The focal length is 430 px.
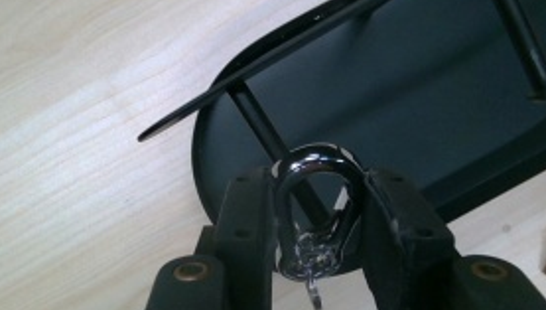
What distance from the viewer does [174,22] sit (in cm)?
27.2

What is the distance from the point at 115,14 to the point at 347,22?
5.76 inches

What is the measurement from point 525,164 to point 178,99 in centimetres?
23.6

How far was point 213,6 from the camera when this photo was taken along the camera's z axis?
10.76 inches

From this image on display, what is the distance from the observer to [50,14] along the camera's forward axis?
26.8cm

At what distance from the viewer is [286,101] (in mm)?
279

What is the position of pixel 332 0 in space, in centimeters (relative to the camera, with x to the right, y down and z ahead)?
(3.8, -9.7, 27.5)

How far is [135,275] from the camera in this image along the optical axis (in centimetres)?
28.2

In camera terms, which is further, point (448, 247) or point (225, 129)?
point (225, 129)

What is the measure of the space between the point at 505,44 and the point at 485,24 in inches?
0.74

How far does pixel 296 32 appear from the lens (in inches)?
10.78

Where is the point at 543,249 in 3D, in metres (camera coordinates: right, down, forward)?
(0.192, 0.067, 0.297)

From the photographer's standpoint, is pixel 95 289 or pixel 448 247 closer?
pixel 448 247

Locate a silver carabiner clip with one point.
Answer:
[312,210]

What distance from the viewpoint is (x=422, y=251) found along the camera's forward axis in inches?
2.87

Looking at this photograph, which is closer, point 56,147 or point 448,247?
point 448,247

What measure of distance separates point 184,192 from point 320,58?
0.124 meters

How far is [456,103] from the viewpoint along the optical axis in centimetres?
28.5
